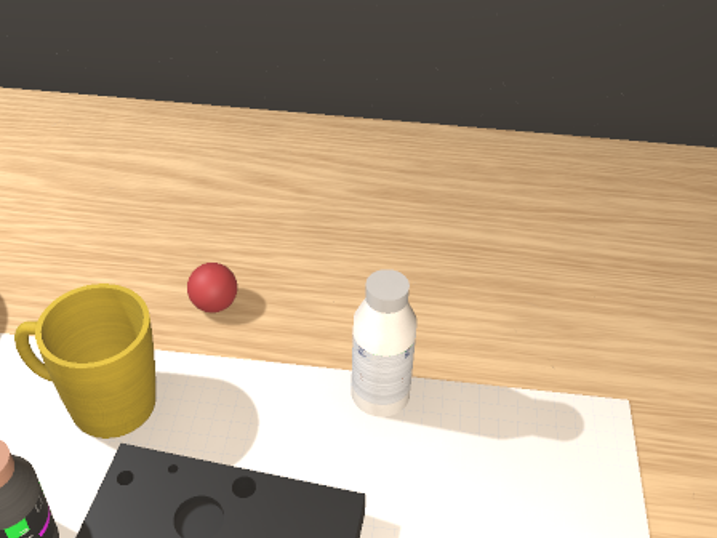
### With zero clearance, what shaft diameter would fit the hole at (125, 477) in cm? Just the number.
1.2

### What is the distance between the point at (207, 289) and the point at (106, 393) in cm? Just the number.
14.0

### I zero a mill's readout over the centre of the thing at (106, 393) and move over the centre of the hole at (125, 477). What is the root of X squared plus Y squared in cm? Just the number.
8.7

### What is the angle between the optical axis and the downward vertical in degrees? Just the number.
45

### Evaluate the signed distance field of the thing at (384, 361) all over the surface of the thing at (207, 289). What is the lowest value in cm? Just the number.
12.4

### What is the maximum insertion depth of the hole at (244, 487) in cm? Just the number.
1.6

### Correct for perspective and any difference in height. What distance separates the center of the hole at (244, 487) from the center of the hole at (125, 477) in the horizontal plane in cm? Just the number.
8.2

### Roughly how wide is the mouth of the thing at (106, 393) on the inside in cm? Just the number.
7.1

